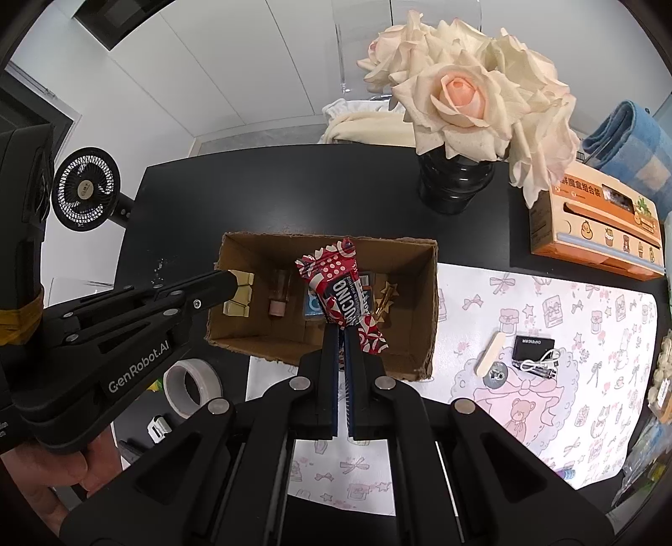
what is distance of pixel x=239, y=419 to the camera Roughly 7 centimeters from the viewpoint.
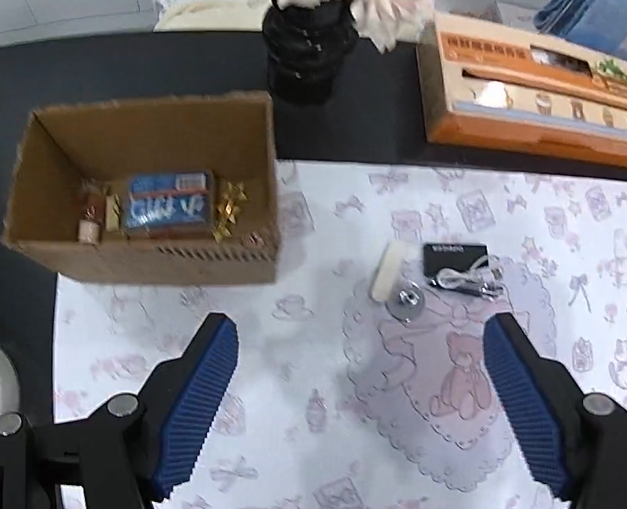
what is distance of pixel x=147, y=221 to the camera Roughly 35 centimeters from the viewpoint.
